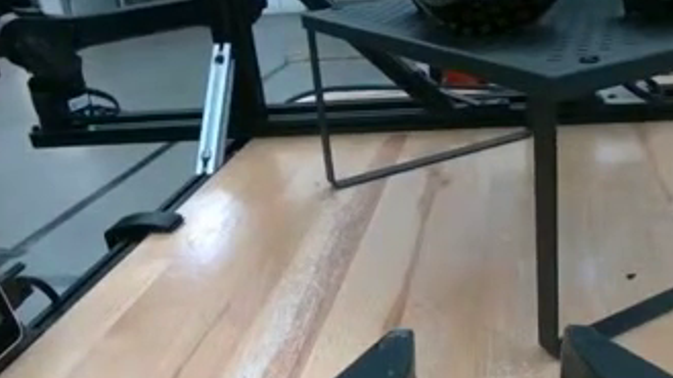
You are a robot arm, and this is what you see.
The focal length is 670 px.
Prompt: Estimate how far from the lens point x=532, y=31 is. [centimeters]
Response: 37.5 cm

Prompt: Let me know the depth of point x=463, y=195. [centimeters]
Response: 54.4 cm

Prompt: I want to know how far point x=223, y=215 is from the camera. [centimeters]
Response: 56.5 cm

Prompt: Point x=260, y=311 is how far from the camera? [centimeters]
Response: 41.2 cm

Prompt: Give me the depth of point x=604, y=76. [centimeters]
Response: 28.5 cm

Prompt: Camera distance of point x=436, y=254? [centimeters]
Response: 45.0 cm

